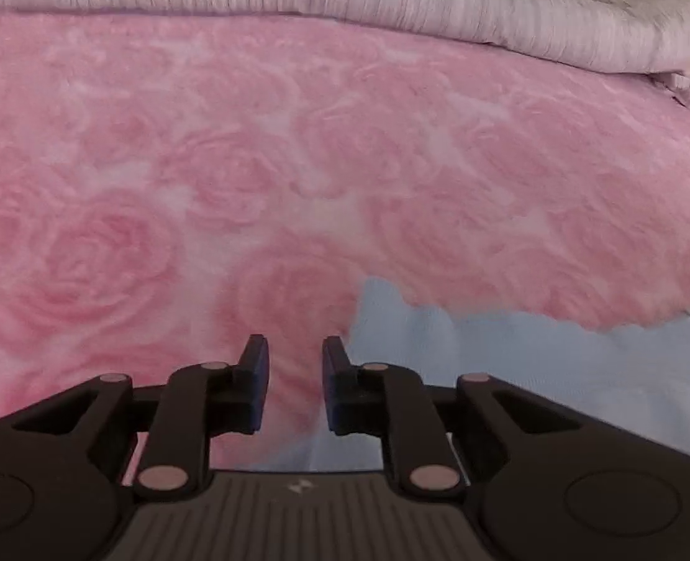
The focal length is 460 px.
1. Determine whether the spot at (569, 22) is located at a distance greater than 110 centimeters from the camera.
no
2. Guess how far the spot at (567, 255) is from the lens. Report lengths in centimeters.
33.2 centimeters
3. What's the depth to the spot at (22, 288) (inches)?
8.8 inches
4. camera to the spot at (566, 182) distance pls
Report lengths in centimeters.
40.8 centimeters
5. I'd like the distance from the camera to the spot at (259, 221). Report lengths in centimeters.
30.1 centimeters
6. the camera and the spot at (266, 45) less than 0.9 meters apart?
yes
